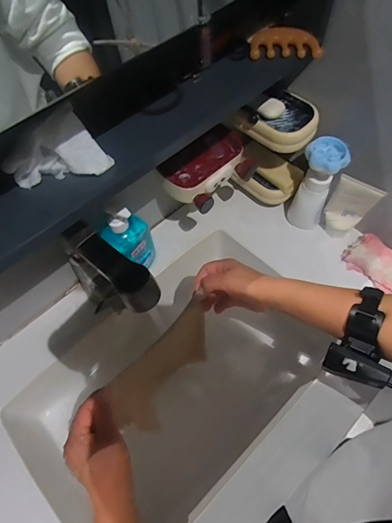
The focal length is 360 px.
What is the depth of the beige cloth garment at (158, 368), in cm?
53.8
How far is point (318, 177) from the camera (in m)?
0.653
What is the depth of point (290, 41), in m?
0.498
